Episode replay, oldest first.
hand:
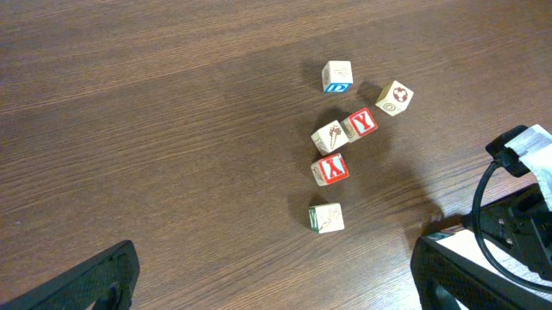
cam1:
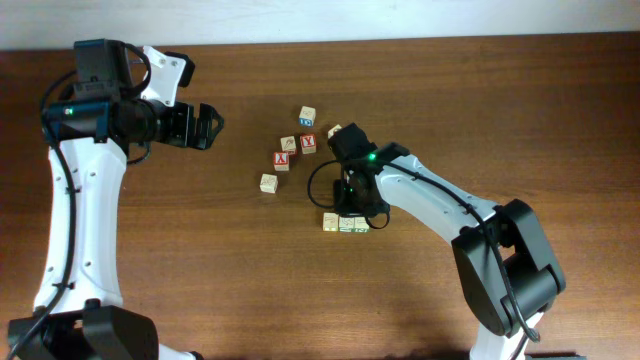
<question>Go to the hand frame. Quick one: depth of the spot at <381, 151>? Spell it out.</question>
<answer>Thirty-eight centimetres.</answer>
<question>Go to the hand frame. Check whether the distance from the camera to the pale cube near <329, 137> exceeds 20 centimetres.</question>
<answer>Yep.</answer>
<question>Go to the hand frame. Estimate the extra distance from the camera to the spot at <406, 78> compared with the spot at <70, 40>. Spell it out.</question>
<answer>Seven centimetres.</answer>
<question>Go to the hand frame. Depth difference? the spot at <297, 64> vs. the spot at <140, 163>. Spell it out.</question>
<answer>Six centimetres.</answer>
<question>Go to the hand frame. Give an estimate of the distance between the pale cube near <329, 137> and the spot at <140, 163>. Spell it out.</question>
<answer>Twenty-three centimetres.</answer>
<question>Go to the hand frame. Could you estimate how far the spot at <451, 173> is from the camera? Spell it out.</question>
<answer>Thirty-nine centimetres.</answer>
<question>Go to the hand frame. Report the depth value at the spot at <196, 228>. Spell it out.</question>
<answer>Thirty-two centimetres.</answer>
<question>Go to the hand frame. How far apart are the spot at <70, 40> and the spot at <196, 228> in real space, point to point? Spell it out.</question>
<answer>Twenty-eight centimetres.</answer>
